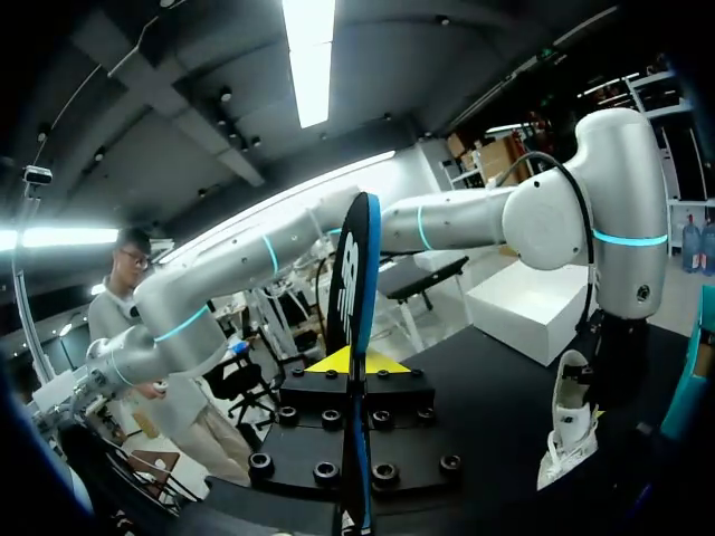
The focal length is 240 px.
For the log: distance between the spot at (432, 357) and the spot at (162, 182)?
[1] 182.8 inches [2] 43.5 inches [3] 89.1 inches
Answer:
[1]
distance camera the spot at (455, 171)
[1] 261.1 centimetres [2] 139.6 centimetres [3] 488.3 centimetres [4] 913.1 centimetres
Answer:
[3]
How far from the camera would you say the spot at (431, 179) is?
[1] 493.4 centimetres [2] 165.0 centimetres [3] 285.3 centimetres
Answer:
[1]
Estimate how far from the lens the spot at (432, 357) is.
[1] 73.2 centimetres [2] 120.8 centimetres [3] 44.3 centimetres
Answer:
[1]
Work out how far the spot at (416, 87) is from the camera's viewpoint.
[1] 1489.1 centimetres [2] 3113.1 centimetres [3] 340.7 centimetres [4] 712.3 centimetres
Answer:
[3]
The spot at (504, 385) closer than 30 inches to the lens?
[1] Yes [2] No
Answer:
[1]
